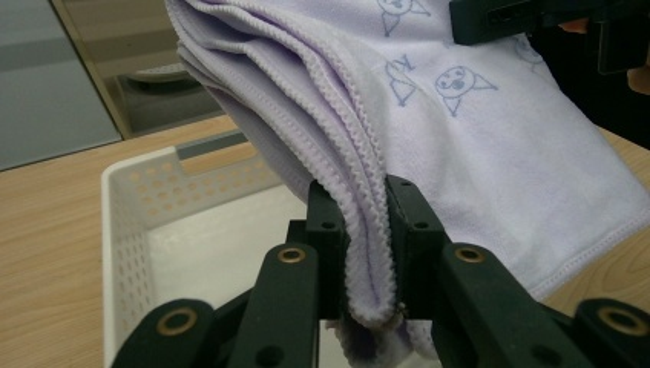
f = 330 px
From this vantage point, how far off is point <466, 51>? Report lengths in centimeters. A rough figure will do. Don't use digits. Eighteen centimetres
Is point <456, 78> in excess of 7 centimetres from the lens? Yes
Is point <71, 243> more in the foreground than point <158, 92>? Yes
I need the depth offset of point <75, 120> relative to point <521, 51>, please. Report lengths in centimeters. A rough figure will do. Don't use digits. One hundred five centimetres
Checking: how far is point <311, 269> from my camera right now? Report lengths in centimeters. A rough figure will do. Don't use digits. Seven centimetres
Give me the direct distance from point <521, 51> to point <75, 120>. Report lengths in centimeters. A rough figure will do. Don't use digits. One hundred forty-nine centimetres
